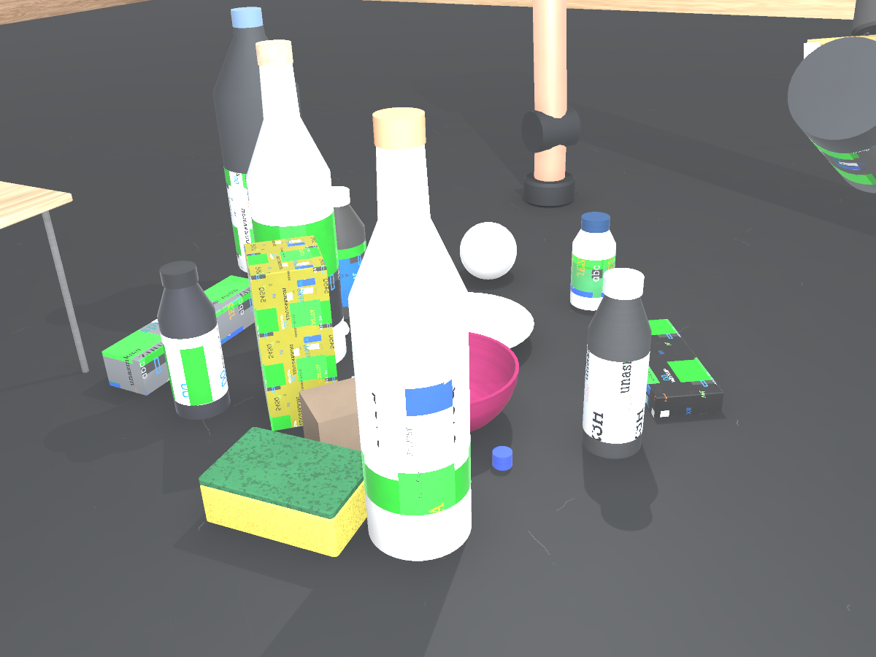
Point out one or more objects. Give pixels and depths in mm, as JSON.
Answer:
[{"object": "box", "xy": [290, 323], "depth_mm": 702}]

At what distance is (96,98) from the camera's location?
1.97m

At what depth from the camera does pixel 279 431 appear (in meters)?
0.74

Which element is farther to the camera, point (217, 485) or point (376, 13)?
point (376, 13)

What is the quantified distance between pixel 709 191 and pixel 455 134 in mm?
517

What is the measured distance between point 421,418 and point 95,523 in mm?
280

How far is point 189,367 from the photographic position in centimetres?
73.9

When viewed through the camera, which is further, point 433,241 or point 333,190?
point 333,190

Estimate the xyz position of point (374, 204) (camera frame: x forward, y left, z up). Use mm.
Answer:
(1260, 93, 182)

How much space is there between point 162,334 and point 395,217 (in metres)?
0.32

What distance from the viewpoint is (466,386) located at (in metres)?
0.56

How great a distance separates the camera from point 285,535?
1.999ft

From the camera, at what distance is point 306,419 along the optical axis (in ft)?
2.29

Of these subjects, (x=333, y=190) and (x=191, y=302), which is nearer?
(x=191, y=302)

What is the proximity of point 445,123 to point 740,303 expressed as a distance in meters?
0.88

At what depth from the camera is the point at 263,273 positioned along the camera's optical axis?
67.9 cm

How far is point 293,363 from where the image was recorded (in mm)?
719

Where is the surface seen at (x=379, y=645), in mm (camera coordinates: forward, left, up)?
(531, 36, -196)
